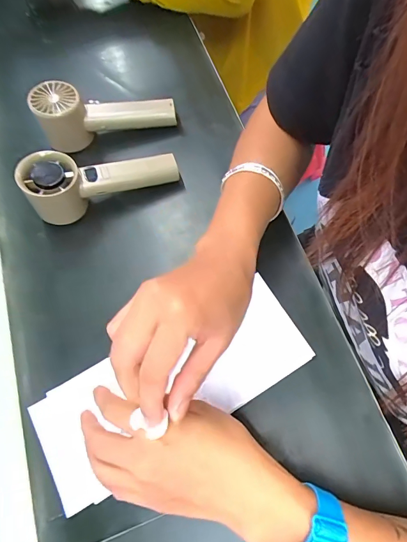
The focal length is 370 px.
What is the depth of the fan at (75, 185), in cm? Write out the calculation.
Edge pixels: (13, 174), (179, 179)
Actual span ~ 18.2 cm
Apparent span = sqrt((179 - 13)**2 + (179 - 174)**2) = 166 px
Depth = focal length * actual span / apparent span = 370 * 18.2 / 166 = 40.6 cm
